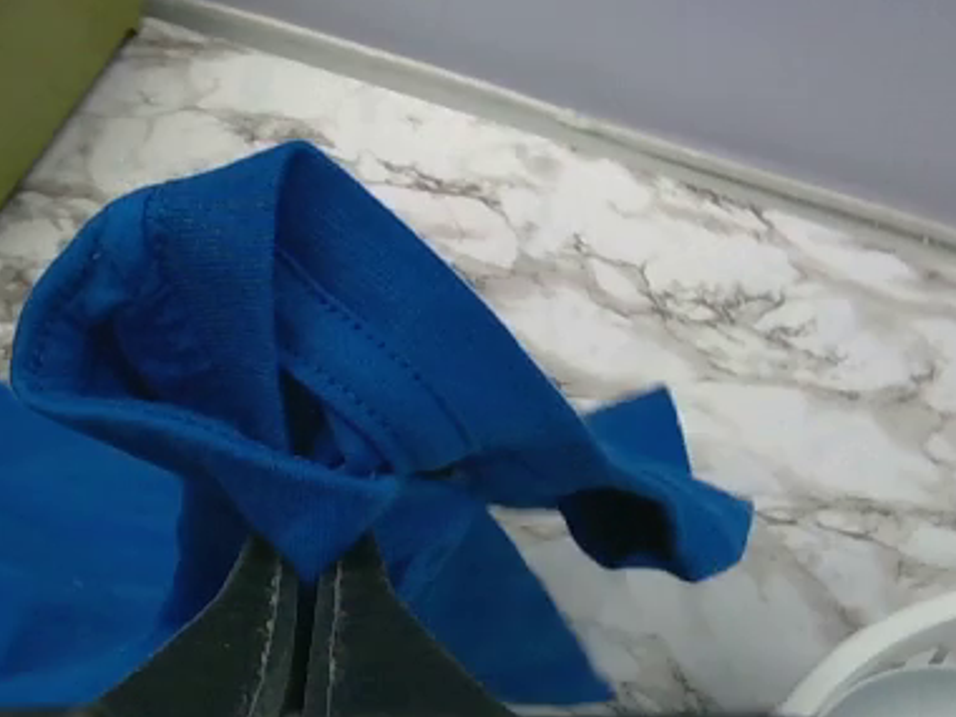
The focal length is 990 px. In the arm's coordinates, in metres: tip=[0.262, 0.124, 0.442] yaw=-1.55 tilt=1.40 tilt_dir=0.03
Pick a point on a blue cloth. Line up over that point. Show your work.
Blue cloth: at (245, 325)
Spot straight below the gripper: (321, 535)
Gap right in the picture ≈ -0.005 m
Gap up in the picture ≈ 0.012 m
Picture right, in the arm's axes = (cos(yaw), sin(yaw)) = (cos(-1.55), sin(-1.55)) = (0.021, -1.000)
Picture up, in the arm's axes = (-sin(yaw), cos(yaw)) = (1.000, 0.021)
Move = gap right · picture right + gap up · picture up = -0.005 · (0.021, -1.000) + 0.012 · (1.000, 0.021) = (0.012, 0.005) m
Goal = tip + move = (0.262, 0.124) + (0.012, 0.005) = (0.274, 0.129) m
Length of the move = √(0.012² + 0.005²) = 0.013 m
Already lined up (within 0.02 m)? 0.013 < 0.02, so yes
